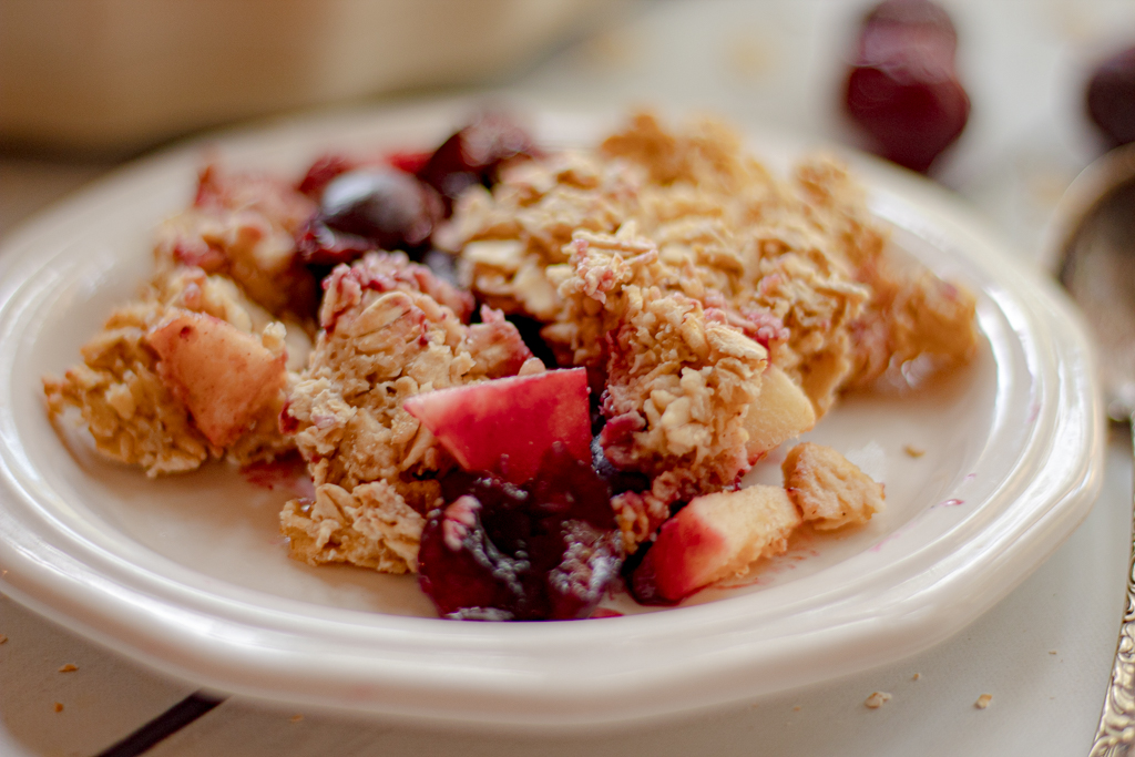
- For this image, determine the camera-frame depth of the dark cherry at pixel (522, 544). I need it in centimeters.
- About 14.4 centimeters.
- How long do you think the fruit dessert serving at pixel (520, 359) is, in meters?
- Around 0.123 meters long.
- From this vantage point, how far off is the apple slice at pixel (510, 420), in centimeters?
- About 15.0 centimeters.
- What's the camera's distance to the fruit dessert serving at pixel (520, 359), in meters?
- 0.161 meters.
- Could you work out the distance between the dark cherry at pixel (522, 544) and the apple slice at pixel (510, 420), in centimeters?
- Roughly 1.6 centimeters in a straight line.
